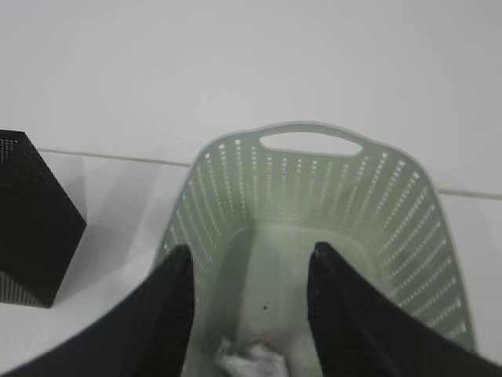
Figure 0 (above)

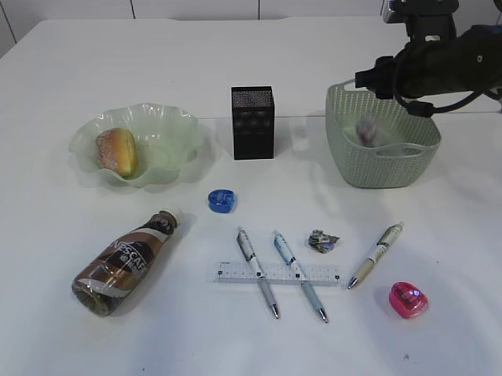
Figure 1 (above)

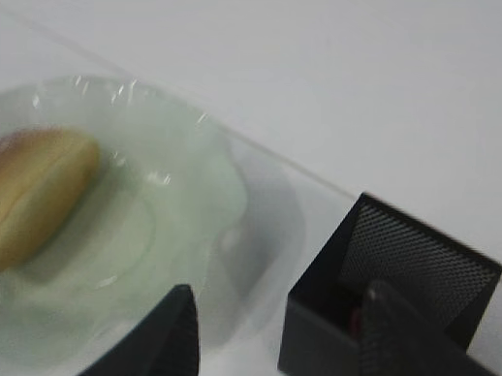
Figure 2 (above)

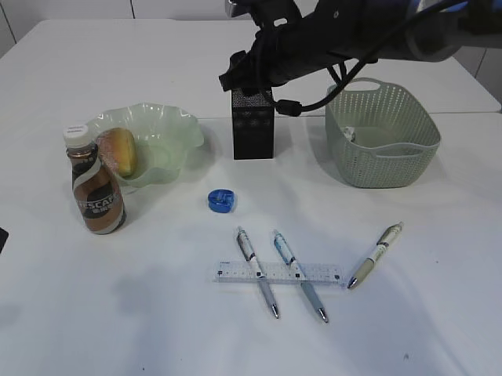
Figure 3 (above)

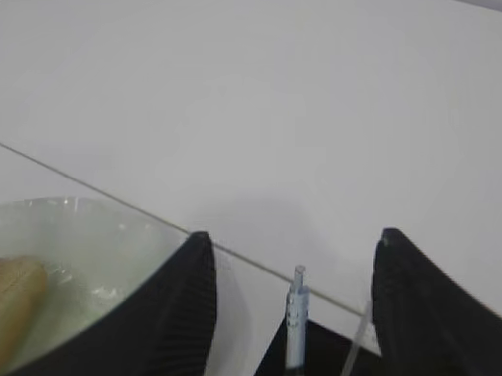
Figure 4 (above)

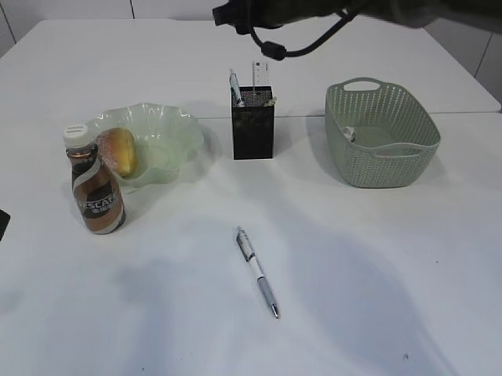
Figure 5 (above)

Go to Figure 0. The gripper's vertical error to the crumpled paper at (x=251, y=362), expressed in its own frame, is 0.140 m down.
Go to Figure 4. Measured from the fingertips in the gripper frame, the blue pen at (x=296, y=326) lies 0.003 m right, 0.114 m down and 0.084 m forward.
